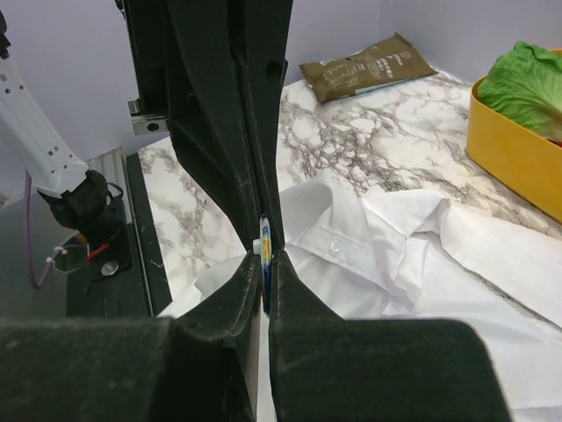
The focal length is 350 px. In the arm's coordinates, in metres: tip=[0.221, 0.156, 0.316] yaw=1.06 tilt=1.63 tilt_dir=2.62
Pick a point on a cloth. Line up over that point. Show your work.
Cloth: at (451, 251)
Where the gripper would land: (328, 421)
Offset right in the picture ≈ 0.187 m
Offset up in the picture ≈ 0.191 m
Picture right, in the arm's axes = (cos(yaw), sin(yaw)) = (cos(1.06), sin(1.06)) = (0.489, 0.872)
Picture up, in the arm's axes = (-sin(yaw), cos(yaw)) = (-0.872, 0.489)
Move = offset right × picture right + offset up × picture up = 0.187 × (0.489, 0.872) + 0.191 × (-0.872, 0.489) = (-0.075, 0.256) m
Goal = tip + move = (0.221, 0.156) + (-0.075, 0.256) = (0.146, 0.412) m
Length of the move = √((-0.075)² + 0.256²) = 0.267 m
Lined up to begin with (within 0.02 m)? 0.267 ≥ 0.02, so no
